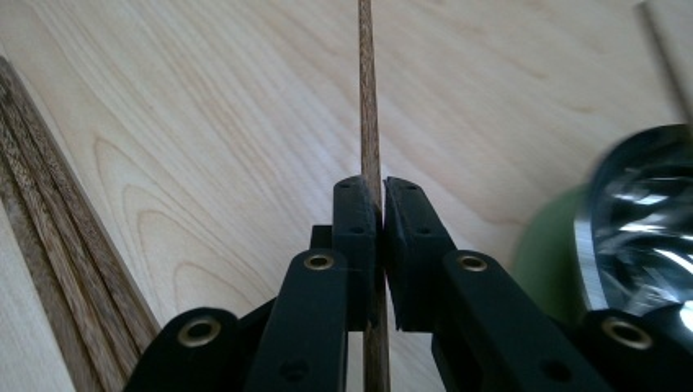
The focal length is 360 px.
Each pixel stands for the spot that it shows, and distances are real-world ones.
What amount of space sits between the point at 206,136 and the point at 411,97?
109mm

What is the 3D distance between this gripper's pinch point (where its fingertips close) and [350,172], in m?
0.06

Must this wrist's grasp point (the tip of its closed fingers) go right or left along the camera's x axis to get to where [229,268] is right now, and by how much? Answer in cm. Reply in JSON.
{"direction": "left", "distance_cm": 5.5}

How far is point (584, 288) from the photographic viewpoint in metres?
0.10

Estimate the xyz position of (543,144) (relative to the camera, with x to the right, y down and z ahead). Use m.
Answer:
(0.107, -0.028, 0.191)

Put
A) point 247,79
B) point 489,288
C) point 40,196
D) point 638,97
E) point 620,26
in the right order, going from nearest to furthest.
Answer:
point 489,288, point 40,196, point 247,79, point 638,97, point 620,26

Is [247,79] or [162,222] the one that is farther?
[247,79]

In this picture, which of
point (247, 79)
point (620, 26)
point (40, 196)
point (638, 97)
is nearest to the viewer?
point (40, 196)

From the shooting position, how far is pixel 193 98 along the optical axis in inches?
7.10

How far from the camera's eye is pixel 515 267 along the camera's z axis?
0.497 feet

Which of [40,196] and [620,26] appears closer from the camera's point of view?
[40,196]

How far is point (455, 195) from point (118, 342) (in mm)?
149

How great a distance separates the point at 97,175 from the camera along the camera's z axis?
155mm

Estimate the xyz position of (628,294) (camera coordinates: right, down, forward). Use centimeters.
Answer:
(11.0, 3.9, 13.7)

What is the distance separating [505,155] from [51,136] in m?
0.22

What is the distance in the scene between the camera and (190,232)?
0.15 meters

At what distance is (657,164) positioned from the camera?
0.14m

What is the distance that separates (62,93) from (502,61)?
243 mm

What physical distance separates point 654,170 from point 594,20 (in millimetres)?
175

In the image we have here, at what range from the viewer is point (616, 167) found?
12.4 centimetres

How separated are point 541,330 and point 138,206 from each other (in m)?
0.15

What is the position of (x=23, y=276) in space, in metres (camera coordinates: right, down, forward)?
(-0.121, 0.030, 0.132)

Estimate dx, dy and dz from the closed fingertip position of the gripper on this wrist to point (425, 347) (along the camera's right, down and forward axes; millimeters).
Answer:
(21, 51, 22)

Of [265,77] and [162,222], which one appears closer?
[162,222]

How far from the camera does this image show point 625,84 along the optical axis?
22.3 cm

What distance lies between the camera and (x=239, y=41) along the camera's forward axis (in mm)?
203

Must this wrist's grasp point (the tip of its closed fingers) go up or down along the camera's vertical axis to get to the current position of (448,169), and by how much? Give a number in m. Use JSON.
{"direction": "up", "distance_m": 0.020}
